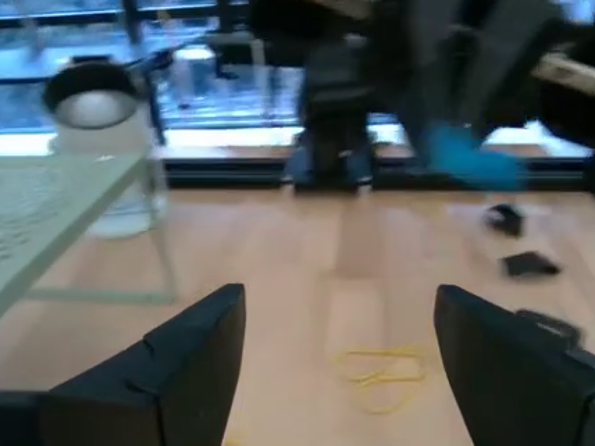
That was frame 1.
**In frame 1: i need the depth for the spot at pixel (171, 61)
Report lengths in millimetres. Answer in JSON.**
{"answer_mm": 2314}

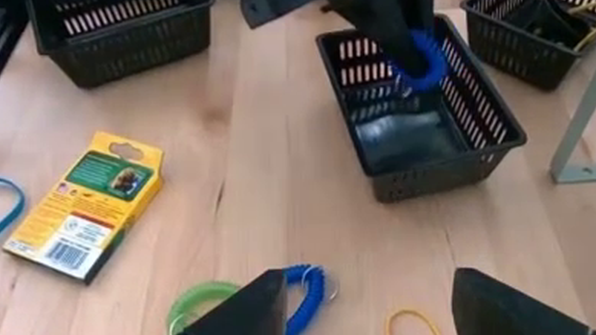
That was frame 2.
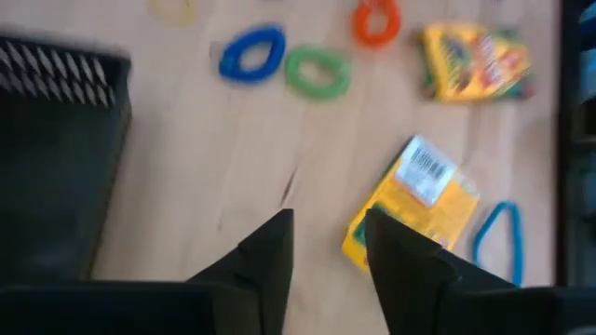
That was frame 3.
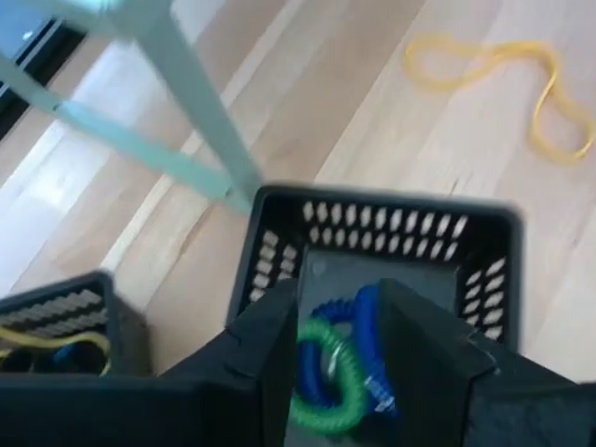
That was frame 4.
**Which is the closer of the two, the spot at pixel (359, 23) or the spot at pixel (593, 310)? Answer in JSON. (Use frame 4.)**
{"answer": "spot at pixel (593, 310)"}

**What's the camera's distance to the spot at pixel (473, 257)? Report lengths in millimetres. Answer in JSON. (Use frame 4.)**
{"answer_mm": 187}

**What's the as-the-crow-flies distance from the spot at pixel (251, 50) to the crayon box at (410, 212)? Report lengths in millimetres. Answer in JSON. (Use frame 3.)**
{"answer_mm": 175}

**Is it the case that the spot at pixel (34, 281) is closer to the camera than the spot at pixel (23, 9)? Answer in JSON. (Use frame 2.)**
{"answer": true}

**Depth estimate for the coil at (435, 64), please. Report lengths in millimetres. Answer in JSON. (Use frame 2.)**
{"answer_mm": 345}

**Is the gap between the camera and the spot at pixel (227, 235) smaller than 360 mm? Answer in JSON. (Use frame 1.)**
{"answer": false}

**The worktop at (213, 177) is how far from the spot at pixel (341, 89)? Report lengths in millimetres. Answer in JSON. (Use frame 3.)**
{"answer_mm": 122}

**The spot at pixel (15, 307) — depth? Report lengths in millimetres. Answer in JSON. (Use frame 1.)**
{"answer_mm": 448}

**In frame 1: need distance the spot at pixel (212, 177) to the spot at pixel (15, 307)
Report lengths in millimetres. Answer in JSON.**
{"answer_mm": 303}

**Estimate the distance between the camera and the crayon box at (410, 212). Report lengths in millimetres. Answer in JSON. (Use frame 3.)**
{"answer_mm": 220}

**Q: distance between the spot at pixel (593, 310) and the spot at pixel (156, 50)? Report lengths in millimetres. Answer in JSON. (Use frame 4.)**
{"answer_mm": 216}

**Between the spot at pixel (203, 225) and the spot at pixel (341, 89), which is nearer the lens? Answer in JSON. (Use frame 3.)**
{"answer": "spot at pixel (203, 225)"}

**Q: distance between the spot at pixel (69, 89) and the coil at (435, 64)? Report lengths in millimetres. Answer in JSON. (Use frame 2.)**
{"answer_mm": 337}

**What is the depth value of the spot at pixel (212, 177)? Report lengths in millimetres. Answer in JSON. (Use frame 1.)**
{"answer_mm": 657}

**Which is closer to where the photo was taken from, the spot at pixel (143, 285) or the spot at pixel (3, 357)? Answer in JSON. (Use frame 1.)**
{"answer": "spot at pixel (3, 357)"}

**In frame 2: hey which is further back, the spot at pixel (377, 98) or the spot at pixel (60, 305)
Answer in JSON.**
{"answer": "spot at pixel (377, 98)"}

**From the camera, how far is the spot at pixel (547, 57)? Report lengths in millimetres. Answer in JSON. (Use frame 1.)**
{"answer_mm": 178}

